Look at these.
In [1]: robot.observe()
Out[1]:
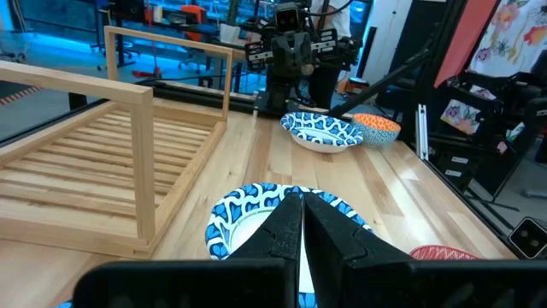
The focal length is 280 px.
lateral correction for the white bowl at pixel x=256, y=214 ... Left by 4 centimeters
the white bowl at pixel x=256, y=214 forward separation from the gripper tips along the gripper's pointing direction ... 21 centimeters
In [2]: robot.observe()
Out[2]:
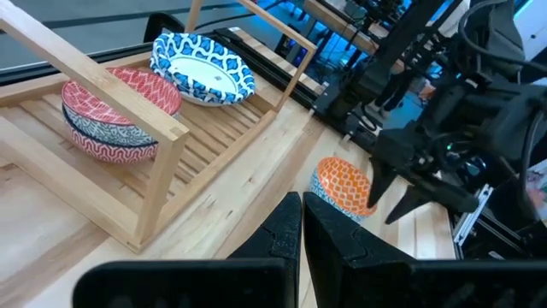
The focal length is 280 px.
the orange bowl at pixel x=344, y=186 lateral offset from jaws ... Right by 10 centimeters
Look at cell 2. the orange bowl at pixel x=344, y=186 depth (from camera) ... 47 centimeters
